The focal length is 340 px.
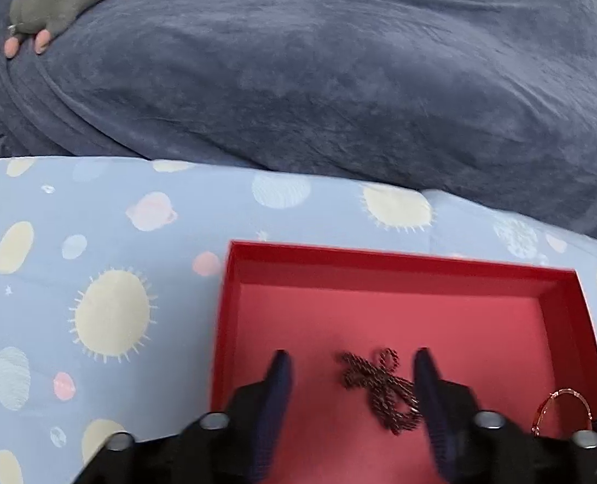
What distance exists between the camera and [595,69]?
0.618m

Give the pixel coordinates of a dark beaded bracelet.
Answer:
(383, 395)

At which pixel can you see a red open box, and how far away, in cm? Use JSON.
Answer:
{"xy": [405, 264], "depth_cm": 18.5}

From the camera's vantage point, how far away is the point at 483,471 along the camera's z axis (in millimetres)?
54

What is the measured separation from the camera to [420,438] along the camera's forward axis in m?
0.167

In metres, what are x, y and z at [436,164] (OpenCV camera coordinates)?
(0.293, -0.174, 0.673)

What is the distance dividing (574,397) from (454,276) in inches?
5.30

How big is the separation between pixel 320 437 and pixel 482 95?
2.145ft

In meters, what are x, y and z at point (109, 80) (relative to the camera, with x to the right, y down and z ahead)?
(-0.407, -0.340, 0.566)

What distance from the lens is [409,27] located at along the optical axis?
576mm

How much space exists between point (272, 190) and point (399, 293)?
0.124 m

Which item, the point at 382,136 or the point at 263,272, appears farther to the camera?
the point at 382,136

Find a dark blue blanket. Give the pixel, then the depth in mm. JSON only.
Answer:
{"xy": [351, 51], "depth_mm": 541}

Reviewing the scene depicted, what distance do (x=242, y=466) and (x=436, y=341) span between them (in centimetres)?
17.2

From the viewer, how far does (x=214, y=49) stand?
0.544m

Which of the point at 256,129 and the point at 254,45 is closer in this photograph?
the point at 254,45

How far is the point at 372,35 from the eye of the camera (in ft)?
1.787

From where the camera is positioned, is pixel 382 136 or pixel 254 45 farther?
pixel 382 136

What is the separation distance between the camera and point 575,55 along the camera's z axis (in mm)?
626

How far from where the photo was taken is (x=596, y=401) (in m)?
0.139
